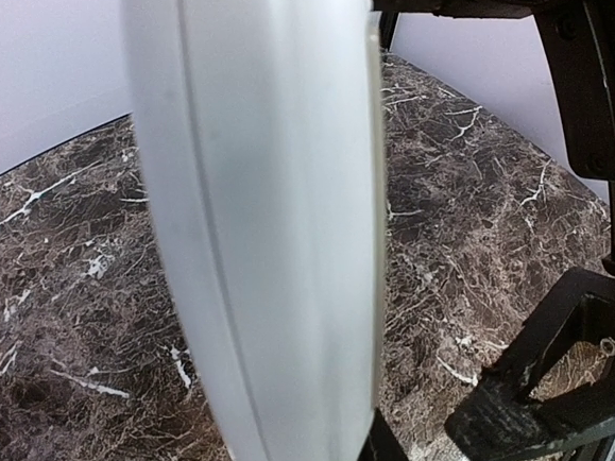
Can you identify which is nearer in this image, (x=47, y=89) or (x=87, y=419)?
(x=87, y=419)

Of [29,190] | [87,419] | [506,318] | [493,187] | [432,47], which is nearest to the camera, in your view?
[87,419]

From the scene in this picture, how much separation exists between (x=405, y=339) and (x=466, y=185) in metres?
0.261

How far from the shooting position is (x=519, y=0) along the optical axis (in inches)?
2.41

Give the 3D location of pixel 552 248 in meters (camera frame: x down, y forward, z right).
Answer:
(0.026, 0.423, 0.337)

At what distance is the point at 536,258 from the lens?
1.341 ft

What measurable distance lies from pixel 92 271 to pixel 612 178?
0.403 m

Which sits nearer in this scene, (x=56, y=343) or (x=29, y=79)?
(x=56, y=343)

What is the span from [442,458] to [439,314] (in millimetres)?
144

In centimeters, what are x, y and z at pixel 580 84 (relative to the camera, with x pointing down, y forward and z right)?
(-4.1, 7.6, 7.7)

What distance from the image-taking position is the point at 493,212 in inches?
17.71

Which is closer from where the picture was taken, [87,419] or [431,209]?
[87,419]

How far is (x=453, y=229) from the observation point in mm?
421

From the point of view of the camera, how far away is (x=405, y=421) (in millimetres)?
277

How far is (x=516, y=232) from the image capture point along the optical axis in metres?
0.434

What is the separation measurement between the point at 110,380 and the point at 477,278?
1.269ft

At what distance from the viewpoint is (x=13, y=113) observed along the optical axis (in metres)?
0.382

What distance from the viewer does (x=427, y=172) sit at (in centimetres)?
48.4

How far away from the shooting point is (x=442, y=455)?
25.9 centimetres

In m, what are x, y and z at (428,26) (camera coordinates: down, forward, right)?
(-0.468, 0.714, 0.277)

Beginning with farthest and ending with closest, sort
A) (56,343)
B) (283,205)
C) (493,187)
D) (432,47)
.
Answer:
(432,47)
(493,187)
(56,343)
(283,205)

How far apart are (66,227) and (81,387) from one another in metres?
0.189
